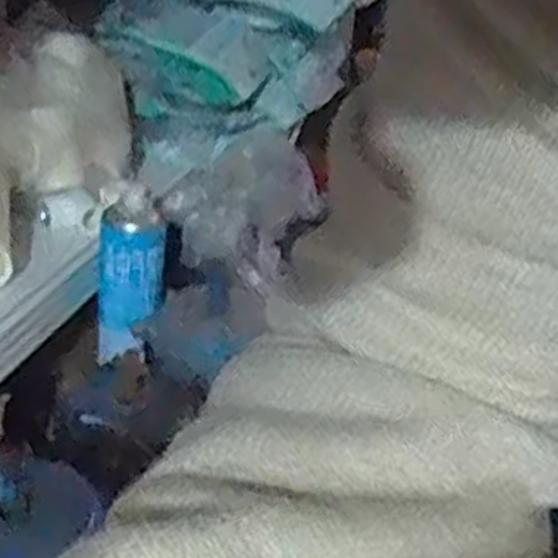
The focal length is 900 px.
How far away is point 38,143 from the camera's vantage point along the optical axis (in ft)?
3.225

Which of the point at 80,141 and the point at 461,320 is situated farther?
the point at 80,141

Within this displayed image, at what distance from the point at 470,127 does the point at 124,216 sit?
0.727 meters

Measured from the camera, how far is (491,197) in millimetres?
238

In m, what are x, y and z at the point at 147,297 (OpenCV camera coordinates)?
(-0.139, 0.020, 0.954)

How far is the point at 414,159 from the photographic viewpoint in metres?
0.250

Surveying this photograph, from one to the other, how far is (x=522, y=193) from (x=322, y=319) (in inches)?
2.73

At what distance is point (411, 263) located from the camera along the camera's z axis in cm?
24.8

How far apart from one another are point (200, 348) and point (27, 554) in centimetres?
30.3

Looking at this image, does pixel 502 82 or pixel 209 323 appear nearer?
pixel 502 82

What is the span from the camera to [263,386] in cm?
25.5

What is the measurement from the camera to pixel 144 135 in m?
1.195

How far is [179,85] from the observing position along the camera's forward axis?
121.6 cm

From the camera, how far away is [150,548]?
0.191 metres

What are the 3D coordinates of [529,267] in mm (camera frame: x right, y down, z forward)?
(68, -3, 244)

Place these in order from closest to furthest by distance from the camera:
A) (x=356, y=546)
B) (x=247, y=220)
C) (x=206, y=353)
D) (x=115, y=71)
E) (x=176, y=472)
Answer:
1. (x=356, y=546)
2. (x=176, y=472)
3. (x=206, y=353)
4. (x=247, y=220)
5. (x=115, y=71)

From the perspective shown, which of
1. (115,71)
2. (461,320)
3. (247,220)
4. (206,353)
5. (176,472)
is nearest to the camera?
(176,472)

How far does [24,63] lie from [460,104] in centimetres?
96.3

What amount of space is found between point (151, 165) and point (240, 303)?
1.093 feet

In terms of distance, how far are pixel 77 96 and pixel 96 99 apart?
2.6 cm

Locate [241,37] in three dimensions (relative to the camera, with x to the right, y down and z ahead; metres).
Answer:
(-0.051, -0.326, 1.233)

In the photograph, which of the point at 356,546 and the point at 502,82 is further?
the point at 502,82

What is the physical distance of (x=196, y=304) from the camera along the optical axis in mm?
920
